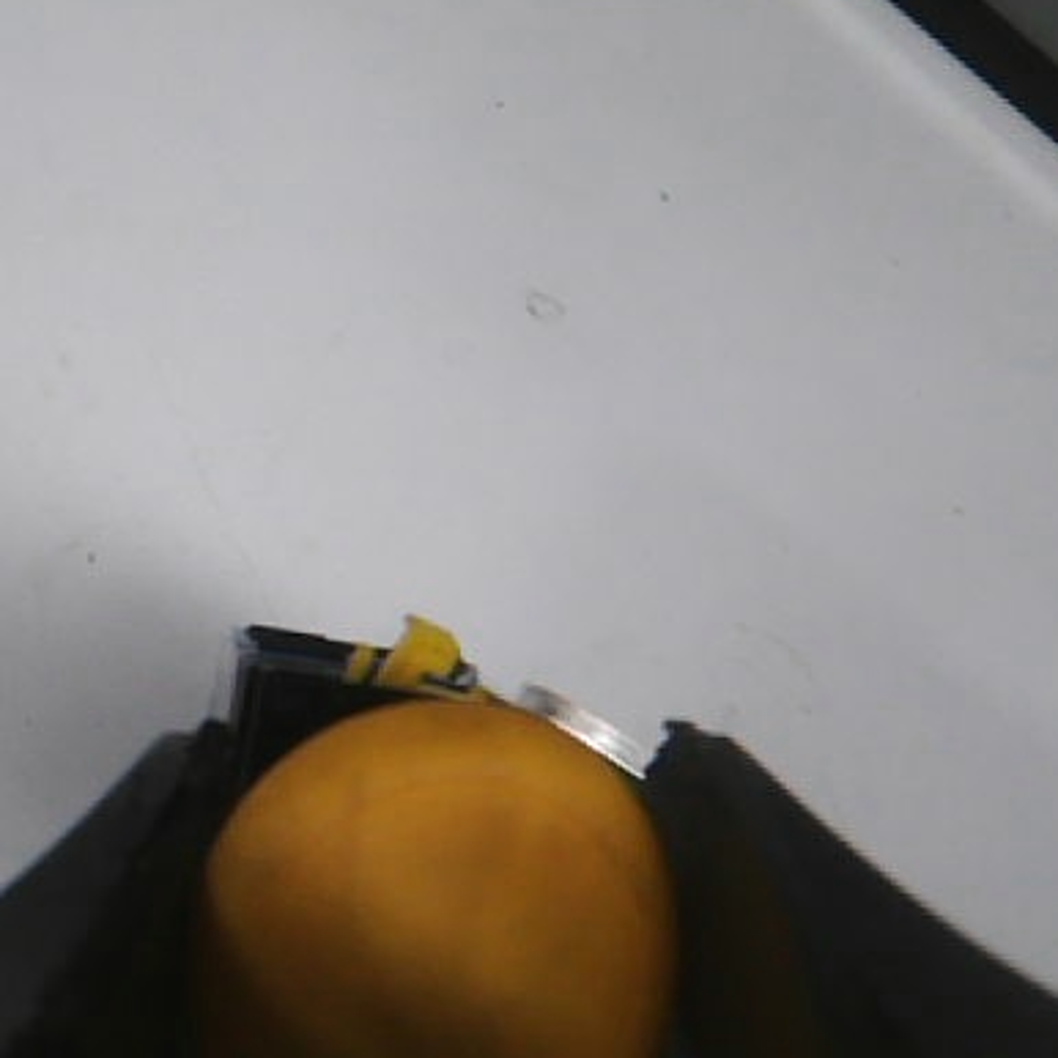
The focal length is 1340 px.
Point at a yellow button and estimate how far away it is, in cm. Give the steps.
Location: (437, 957)
Edges: (198, 957), (672, 957)
Size in pixels = 672 − 198 = 474 px
Physical size ≈ 3.7 cm
Depth = focal length × physical size / size in pixels = 1340 × 3.7 / 474 = 10.5 cm
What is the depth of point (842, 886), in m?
0.09
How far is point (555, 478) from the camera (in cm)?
29.9
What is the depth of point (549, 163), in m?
0.30
